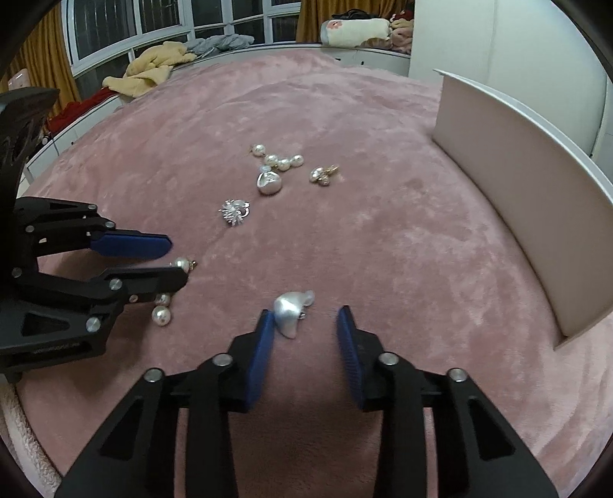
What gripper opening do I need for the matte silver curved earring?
~1.6 cm
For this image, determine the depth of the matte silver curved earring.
~11.3 cm
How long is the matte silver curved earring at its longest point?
~2.3 cm
